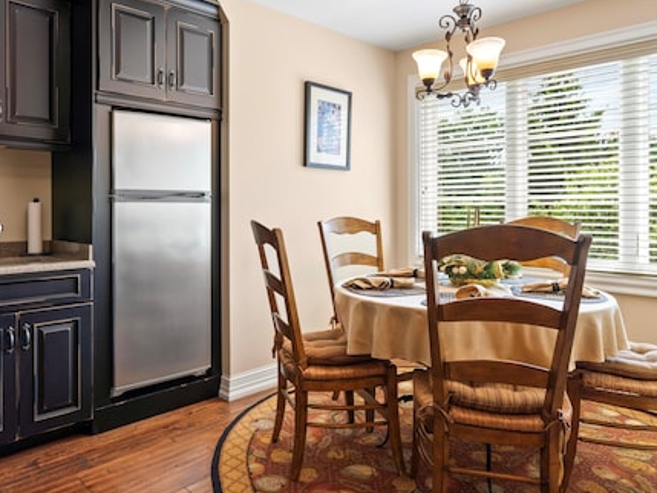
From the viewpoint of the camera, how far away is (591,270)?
3.47 meters

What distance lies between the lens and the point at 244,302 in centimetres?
327

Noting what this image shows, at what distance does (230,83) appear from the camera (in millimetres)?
3079

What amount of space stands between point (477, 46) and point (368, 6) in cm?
141

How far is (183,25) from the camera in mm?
2870

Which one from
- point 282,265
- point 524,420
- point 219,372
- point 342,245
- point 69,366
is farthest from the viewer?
point 342,245

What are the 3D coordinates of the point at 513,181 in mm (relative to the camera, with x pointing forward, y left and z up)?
(3782, -1408, 508)

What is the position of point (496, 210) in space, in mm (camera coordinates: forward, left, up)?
(3898, -1315, 294)

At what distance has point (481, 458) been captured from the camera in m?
2.48

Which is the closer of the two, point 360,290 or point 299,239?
point 360,290

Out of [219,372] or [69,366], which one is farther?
[219,372]

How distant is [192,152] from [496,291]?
1.92 m

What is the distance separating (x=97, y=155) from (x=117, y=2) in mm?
869

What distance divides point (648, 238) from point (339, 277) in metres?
2.11

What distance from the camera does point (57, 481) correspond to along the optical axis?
2.19m

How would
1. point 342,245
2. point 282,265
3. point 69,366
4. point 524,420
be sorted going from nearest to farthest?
1. point 524,420
2. point 282,265
3. point 69,366
4. point 342,245

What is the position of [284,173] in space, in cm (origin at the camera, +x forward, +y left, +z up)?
(348, 33, 53)

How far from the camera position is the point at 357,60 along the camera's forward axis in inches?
159

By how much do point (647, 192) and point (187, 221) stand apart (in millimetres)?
2929

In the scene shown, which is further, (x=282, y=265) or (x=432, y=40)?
(x=432, y=40)

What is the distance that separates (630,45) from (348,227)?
2.18 metres

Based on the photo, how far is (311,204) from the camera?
3.69 metres

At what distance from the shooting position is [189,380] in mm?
3076
